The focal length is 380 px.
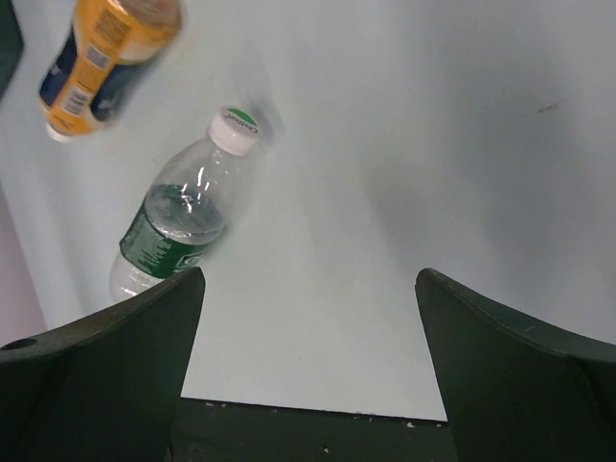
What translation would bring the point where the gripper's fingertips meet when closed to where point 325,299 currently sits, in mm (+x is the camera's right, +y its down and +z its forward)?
(11, 31, 122)

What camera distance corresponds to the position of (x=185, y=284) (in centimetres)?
13.1

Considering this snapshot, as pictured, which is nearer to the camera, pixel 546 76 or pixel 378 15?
pixel 546 76

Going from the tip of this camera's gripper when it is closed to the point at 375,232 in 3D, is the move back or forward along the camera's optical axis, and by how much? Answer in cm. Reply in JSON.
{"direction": "forward", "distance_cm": 8.7}

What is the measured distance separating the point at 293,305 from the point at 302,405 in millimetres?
87

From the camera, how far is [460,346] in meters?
0.10

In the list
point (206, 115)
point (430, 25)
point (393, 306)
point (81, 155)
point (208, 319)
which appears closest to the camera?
point (430, 25)

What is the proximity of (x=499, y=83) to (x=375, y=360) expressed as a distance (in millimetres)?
182

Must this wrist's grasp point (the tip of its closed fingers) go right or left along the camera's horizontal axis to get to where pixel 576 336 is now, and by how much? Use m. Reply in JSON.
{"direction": "right", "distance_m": 0.059}

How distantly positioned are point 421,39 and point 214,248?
0.768 ft

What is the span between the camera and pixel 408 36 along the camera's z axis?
201mm

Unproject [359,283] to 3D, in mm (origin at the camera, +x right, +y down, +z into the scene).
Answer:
(31, 33, 252)

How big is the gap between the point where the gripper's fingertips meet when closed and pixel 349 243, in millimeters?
104

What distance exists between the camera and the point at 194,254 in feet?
0.98

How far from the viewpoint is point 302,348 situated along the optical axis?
296 mm

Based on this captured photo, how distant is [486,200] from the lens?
194mm

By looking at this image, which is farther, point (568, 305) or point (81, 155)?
point (81, 155)

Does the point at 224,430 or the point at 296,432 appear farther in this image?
the point at 224,430

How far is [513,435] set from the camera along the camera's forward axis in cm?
7.8

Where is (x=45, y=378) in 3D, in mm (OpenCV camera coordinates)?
(-46, 25, 64)

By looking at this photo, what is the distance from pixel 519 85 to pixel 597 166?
51 millimetres

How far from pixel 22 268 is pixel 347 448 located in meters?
0.72

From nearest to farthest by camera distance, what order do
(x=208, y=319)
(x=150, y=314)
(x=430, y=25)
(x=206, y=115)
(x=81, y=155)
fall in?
(x=150, y=314)
(x=430, y=25)
(x=206, y=115)
(x=208, y=319)
(x=81, y=155)

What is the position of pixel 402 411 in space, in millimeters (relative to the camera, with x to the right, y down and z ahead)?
(61, 119, 251)

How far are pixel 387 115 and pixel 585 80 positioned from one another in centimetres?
9.4

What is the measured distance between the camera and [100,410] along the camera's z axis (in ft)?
0.26

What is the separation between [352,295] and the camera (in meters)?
0.26
